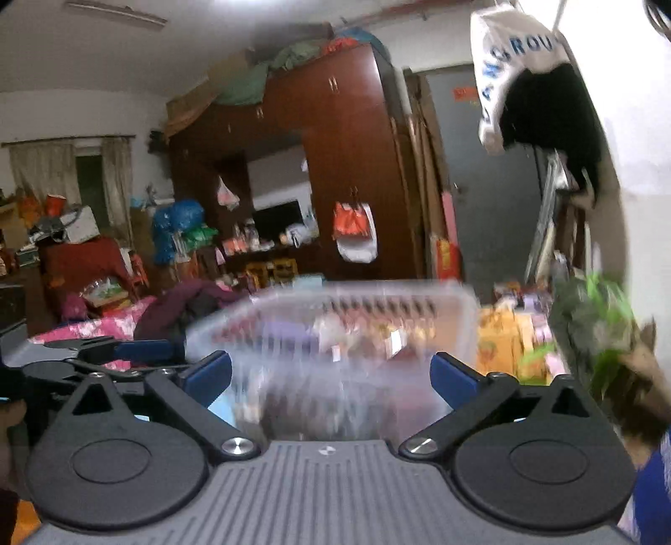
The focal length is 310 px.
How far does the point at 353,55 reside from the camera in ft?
6.780

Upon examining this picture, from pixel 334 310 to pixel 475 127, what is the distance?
2418 mm

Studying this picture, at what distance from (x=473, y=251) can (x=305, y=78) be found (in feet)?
6.741

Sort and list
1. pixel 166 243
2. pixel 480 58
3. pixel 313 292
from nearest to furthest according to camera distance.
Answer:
pixel 313 292, pixel 480 58, pixel 166 243

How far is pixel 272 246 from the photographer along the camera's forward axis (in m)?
2.999

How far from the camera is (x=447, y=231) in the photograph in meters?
2.517

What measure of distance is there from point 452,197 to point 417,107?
91.9 cm

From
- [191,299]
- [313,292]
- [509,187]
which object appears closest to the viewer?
[313,292]

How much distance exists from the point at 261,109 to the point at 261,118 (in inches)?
3.72

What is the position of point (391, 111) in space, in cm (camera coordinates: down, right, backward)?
(-132.9, 46.5, -218.1)

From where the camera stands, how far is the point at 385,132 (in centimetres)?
216.4

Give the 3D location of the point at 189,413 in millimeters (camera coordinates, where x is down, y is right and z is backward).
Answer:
(32, -34, -64)

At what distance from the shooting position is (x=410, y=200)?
2314 millimetres

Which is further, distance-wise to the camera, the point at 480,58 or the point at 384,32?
the point at 384,32

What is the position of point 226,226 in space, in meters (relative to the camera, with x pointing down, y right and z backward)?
(-0.576, -1.131, -3.196)

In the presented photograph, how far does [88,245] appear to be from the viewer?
2401mm

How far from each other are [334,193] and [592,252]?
195.0 centimetres

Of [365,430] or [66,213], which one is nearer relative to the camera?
[365,430]

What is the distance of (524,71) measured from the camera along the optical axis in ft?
2.470

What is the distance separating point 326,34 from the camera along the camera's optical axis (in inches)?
90.40

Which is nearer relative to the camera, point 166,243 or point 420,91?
point 420,91

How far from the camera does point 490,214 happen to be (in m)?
2.264

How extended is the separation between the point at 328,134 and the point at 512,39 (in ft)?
5.832
